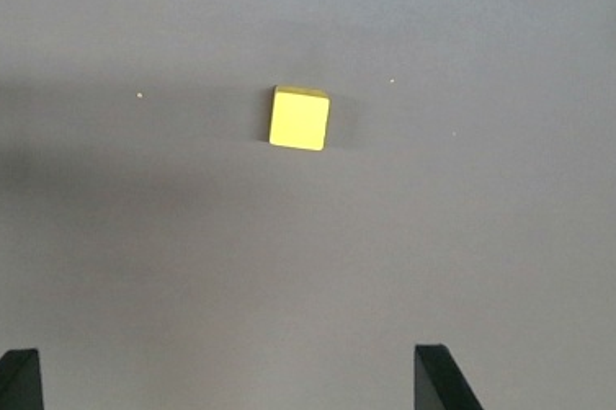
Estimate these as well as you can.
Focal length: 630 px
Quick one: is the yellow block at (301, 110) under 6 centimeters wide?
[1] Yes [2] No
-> [1] Yes
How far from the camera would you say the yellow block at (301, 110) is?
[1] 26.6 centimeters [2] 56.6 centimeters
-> [2] 56.6 centimeters
